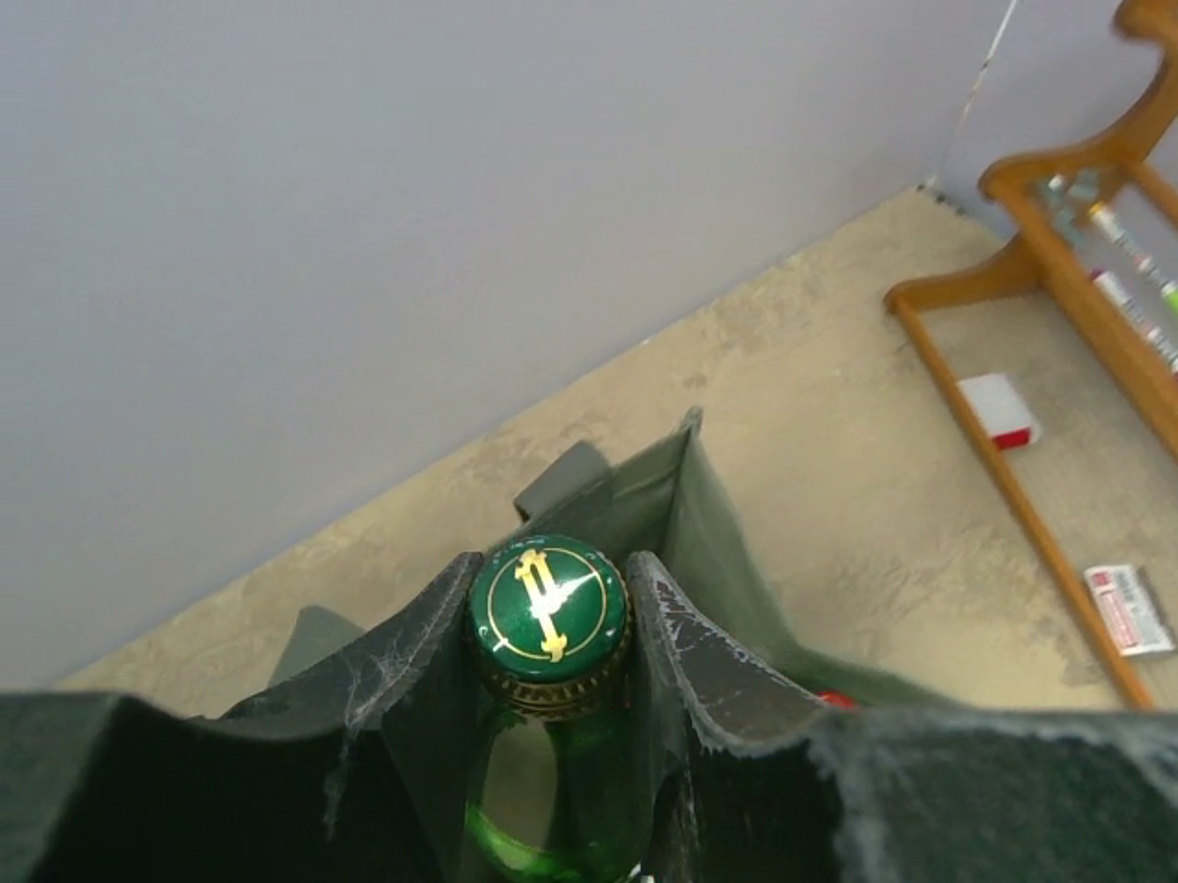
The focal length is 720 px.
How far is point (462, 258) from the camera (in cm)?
51.1
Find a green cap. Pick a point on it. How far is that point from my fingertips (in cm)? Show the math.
Where the fingertips would meet: at (558, 568), depth ≈ 14.8 cm
Green cap: at (549, 602), depth ≈ 11.2 cm
Ahead = object depth - fingertip depth = 11.2 - 14.8 = -3.6 cm
Right of the fingertips ≈ 0.1 cm
Down from the fingertips ≈ -0.1 cm
Straight-line distance = √(ahead² + right² + down²) = √((-3.6)² + 0.1² + (-0.1)²) = 3.6 cm
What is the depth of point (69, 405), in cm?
40.3
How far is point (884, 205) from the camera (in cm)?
82.4
